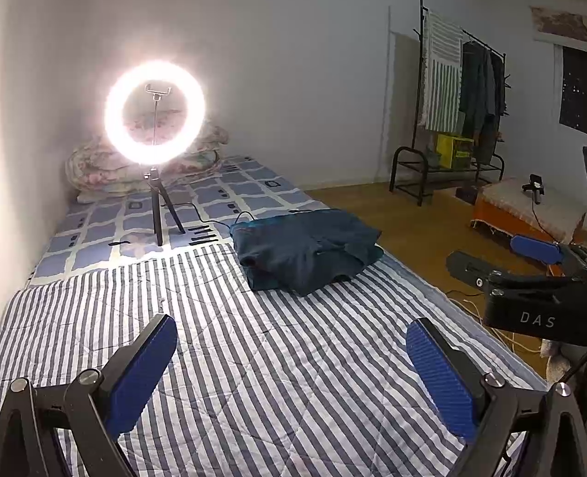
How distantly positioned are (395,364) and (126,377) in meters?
0.444

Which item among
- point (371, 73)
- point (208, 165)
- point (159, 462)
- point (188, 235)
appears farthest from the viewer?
point (371, 73)

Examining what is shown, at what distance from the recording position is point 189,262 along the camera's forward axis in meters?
0.667

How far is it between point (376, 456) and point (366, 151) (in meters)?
2.399

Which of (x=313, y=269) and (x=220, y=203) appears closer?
(x=313, y=269)

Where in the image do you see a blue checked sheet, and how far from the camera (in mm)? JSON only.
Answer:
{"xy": [251, 196], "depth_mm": 1118}

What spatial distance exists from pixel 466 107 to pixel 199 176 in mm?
2359

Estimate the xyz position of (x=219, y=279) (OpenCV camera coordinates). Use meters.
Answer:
(-0.166, 0.090, 0.614)

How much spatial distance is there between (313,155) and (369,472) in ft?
6.860

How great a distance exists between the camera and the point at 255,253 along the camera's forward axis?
0.567 m

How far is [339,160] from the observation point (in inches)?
89.38

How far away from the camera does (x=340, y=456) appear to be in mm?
281

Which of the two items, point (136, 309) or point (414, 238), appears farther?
point (414, 238)

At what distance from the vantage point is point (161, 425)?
0.970 ft

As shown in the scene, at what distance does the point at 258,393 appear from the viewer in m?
0.370

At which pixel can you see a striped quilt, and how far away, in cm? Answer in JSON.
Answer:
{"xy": [242, 385], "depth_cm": 38.0}

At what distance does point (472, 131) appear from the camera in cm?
216.5

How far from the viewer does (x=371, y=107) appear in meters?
2.202

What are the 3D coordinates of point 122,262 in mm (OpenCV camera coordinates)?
(-459, 63, 662)

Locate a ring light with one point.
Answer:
[155, 113]
